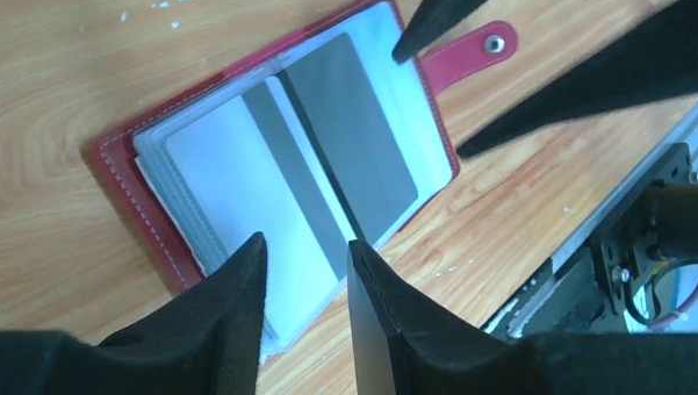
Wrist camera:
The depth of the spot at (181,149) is 0.161 meters.
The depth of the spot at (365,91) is 0.219 meters.
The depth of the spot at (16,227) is 0.144 meters.
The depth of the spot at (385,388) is 0.073 meters.
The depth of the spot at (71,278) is 0.154 meters.
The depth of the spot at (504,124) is 0.146 meters.
